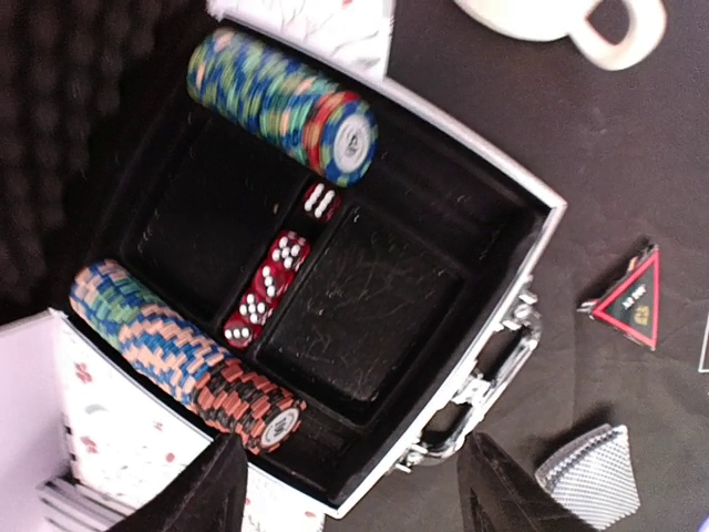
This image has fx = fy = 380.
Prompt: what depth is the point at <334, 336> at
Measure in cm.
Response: 19.7

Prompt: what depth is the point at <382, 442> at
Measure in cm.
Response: 17.0

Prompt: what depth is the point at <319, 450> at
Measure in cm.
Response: 20.0

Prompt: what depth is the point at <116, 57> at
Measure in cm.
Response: 13.7

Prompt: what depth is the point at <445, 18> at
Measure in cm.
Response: 18.8

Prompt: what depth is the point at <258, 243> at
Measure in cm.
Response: 19.6

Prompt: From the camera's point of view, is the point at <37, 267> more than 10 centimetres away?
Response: Yes.

